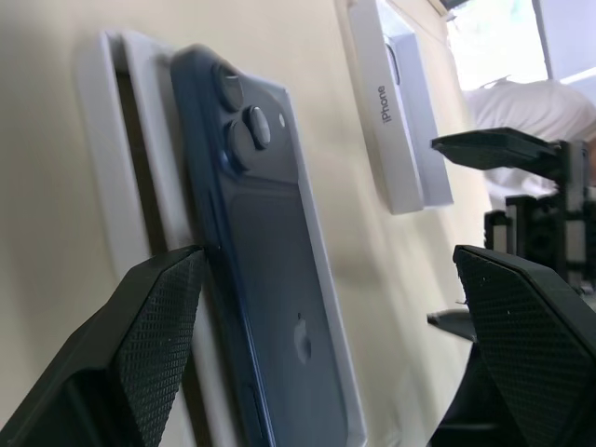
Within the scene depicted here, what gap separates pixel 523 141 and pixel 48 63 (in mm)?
191

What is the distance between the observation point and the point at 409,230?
0.306 m

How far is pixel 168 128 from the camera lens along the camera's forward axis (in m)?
0.106

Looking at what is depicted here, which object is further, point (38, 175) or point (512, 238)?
point (512, 238)

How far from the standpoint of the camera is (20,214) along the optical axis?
8.9 cm

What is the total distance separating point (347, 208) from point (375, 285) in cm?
5.3

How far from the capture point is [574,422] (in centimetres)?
6.0

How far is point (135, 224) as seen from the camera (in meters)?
0.099

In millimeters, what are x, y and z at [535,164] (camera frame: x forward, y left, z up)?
(185, -121, 32)

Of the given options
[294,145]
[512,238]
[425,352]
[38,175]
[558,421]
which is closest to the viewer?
[558,421]

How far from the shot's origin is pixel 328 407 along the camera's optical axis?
0.136 meters

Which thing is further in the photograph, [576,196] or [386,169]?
[386,169]

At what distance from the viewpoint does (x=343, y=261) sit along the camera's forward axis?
0.209m

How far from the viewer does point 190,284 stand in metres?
0.088

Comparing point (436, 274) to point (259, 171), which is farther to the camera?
point (436, 274)

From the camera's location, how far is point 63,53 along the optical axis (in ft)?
0.331

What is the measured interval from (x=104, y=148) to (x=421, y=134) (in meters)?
0.316

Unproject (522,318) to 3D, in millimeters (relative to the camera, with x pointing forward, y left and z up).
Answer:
(73, -45, -19)

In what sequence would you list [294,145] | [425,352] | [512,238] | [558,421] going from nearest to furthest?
[558,421], [294,145], [512,238], [425,352]

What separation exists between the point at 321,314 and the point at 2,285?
0.339ft

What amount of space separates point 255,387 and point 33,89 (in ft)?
0.322

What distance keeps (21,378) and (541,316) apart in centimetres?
11.2

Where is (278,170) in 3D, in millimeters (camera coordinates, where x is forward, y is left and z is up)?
(134, 7, 20)
